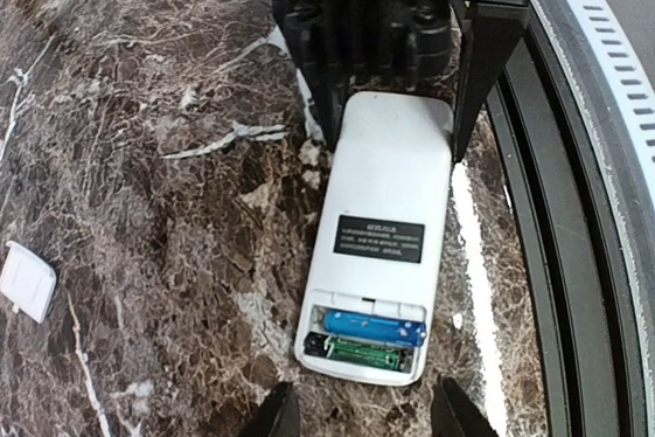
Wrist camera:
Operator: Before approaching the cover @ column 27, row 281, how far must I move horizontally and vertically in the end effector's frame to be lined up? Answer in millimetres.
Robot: Left: 200 mm, then down: 38 mm.
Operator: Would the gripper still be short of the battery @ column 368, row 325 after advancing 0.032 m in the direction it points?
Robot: Yep.
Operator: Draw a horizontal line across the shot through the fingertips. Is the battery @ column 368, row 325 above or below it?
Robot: Above.
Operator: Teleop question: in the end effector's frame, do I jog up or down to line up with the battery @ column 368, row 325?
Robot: Down.
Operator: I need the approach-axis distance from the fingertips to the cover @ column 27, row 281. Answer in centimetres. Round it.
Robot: About 8 cm.
